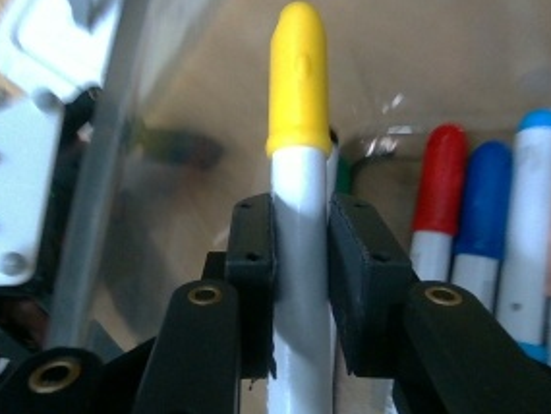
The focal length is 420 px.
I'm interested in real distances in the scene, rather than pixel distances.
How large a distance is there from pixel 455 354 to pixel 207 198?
0.616ft

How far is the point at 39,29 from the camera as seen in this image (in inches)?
12.24

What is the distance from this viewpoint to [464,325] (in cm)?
6.5

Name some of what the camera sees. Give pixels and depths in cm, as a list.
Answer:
- yellow-capped marker (298,82): 11.3 cm

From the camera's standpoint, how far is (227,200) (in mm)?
229

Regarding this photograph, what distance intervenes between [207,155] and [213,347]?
0.617 ft

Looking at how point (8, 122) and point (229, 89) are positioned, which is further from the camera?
point (229, 89)

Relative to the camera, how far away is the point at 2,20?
0.330m

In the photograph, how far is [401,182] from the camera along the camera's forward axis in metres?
0.198

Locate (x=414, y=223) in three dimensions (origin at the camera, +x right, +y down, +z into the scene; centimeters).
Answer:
(5.7, 0.7, 17.4)

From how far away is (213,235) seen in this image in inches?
8.96

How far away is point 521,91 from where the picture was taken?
18.9 centimetres

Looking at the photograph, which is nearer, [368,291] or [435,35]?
[368,291]

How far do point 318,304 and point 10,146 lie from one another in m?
0.102

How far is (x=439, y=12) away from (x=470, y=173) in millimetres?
91

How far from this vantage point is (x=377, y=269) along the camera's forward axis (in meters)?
0.075

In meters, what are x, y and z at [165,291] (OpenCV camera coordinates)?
(-0.061, 0.047, 0.230)

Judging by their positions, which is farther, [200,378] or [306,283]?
[306,283]
